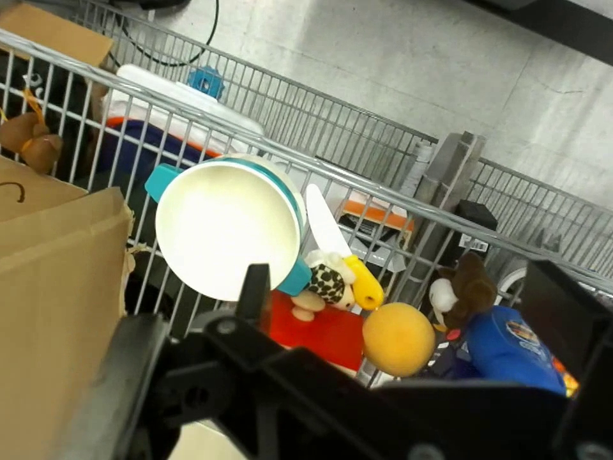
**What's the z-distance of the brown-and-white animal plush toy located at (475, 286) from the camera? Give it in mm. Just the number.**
394

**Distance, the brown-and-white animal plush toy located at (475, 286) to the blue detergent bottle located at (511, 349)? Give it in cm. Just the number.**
6

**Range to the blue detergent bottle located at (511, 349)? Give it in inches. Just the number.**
15

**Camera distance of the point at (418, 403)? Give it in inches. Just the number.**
4

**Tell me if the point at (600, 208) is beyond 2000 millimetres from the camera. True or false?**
False

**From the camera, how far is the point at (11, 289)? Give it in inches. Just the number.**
14

